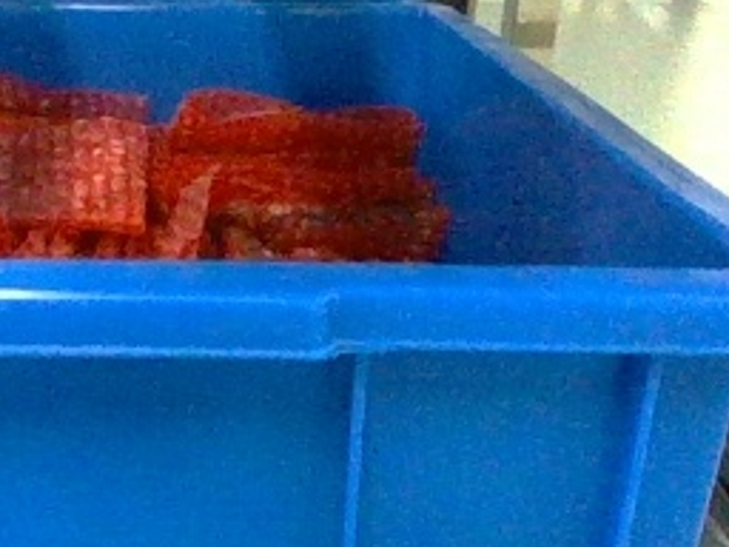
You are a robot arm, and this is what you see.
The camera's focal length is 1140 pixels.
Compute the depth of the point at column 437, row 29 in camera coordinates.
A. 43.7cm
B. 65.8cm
B
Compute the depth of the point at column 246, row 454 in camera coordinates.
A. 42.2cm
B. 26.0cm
B
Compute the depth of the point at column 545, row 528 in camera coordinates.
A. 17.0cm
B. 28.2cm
B
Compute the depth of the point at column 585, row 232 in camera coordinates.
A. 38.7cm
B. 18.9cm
A
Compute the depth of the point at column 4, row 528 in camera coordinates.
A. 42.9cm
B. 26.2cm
B
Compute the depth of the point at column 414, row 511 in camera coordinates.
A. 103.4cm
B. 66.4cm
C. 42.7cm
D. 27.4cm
D
